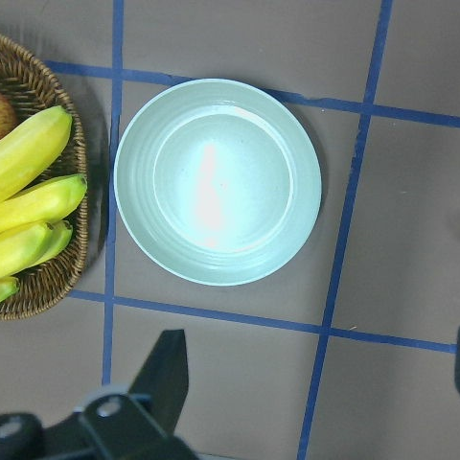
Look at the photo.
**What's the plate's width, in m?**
about 0.196 metres

